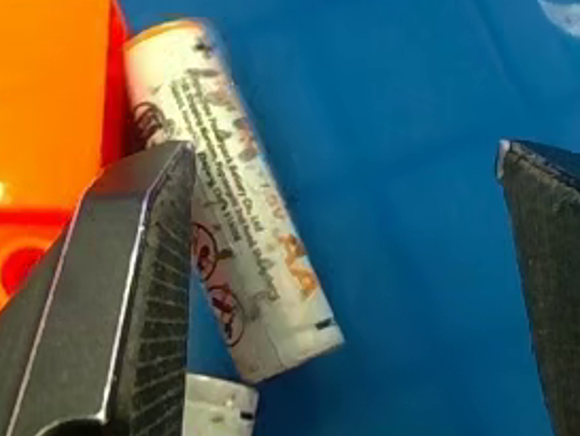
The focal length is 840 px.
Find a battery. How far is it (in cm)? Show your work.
Position in the image: (262, 283)
Edge pixels: (155, 29), (295, 365)
Apparent span = sqrt((295 - 155)^2 + (365 - 29)^2) = 364 px
Real span ≈ 5.0 cm
Depth = focal length * real span / apparent span = 840 * 5.0 / 364 = 11.5 cm
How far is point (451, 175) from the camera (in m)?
0.125
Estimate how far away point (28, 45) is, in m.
0.114
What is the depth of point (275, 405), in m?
0.115
